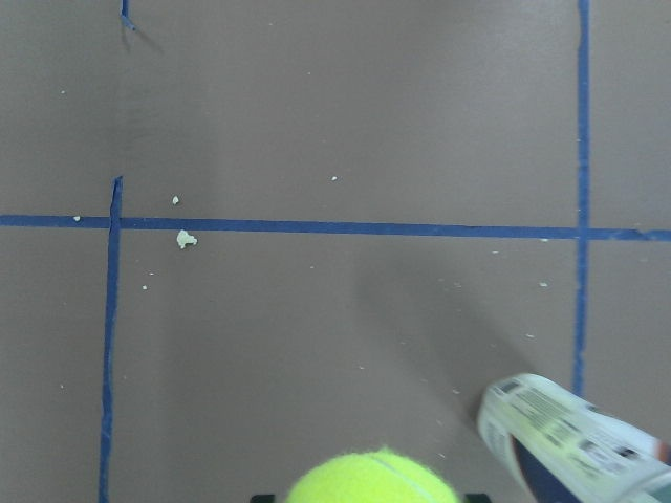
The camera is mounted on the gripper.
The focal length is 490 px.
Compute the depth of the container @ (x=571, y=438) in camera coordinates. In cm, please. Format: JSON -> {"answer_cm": 27.4}
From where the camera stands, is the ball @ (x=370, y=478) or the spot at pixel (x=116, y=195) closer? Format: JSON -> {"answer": "ball @ (x=370, y=478)"}
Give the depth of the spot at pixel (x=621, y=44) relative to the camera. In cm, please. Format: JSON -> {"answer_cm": 41.6}
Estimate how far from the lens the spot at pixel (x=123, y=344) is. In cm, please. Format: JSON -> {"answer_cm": 40.6}
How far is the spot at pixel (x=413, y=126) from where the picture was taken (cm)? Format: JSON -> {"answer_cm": 41.2}
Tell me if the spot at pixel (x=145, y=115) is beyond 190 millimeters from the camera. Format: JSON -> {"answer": true}
